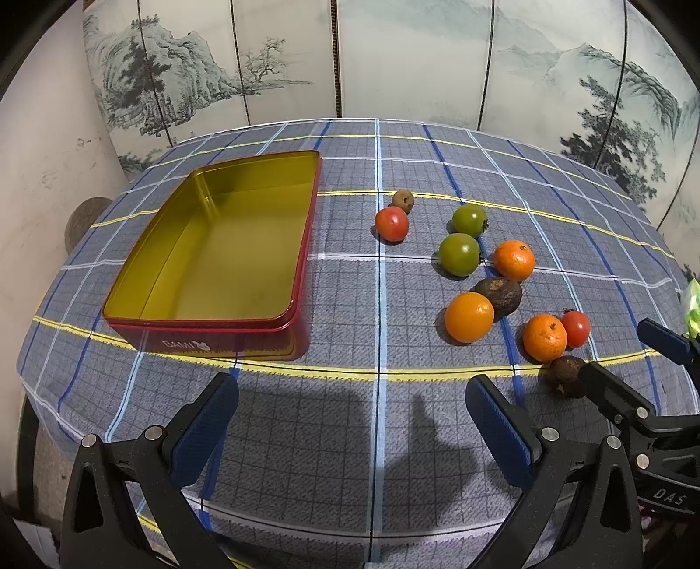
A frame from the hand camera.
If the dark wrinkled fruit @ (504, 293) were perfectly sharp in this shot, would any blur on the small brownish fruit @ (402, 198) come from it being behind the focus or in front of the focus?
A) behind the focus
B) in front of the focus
A) behind the focus
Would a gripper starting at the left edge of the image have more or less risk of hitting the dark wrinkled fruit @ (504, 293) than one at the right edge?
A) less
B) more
A) less
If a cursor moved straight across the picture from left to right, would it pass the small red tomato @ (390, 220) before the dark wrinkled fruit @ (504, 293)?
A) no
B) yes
B) yes
